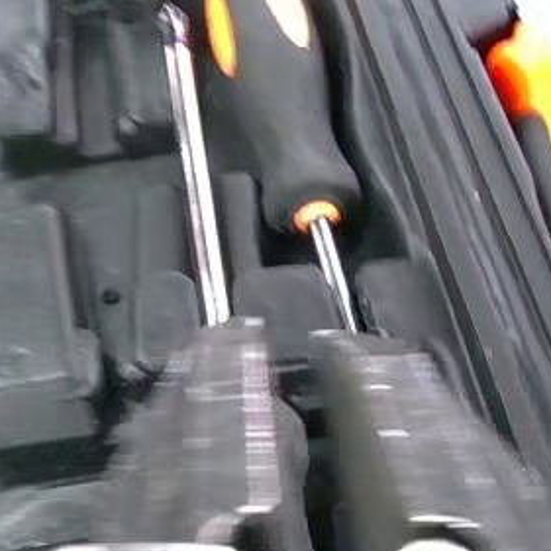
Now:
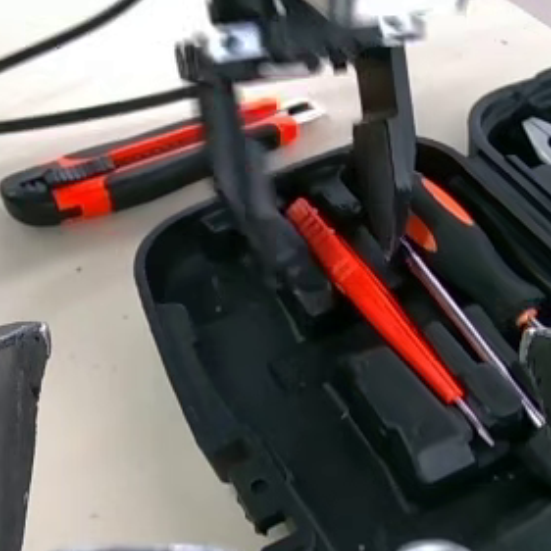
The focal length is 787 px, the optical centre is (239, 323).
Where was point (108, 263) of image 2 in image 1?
out of view
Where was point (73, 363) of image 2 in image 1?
out of view
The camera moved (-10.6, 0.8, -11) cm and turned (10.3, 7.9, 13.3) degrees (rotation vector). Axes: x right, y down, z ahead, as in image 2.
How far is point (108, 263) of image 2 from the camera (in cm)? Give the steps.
Same point in image 1: out of view, so can't triangulate
Estimated depth ≈ 33.0 cm
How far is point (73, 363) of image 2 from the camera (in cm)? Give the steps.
Same point in image 1: out of view, so can't triangulate
Estimated depth ≈ 29.5 cm
